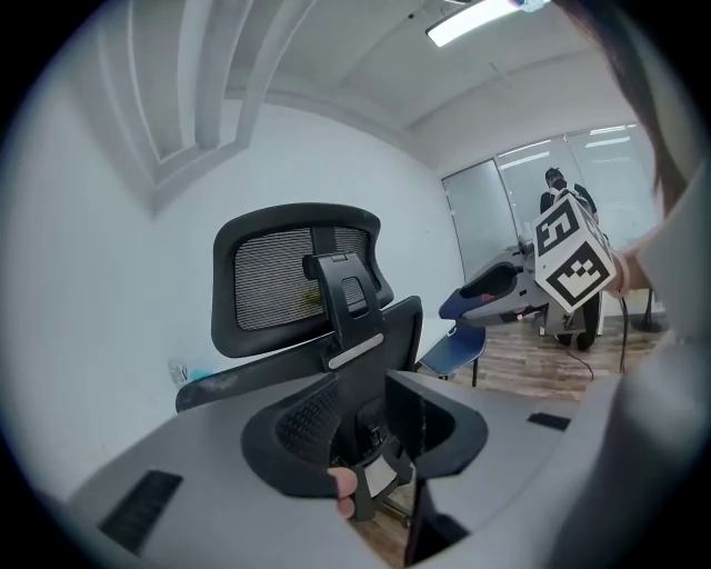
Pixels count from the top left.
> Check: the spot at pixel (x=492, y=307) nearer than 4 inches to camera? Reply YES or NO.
NO
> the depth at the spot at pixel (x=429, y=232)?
about 73.9 inches
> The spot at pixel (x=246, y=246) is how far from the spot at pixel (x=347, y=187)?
about 47.1 inches
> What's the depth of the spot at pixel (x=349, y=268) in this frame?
about 8.2 inches
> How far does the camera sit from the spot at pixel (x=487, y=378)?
about 44.6 inches
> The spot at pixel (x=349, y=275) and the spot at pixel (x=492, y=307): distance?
about 7.1 inches
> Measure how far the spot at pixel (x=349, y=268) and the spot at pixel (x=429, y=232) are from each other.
about 78.3 inches
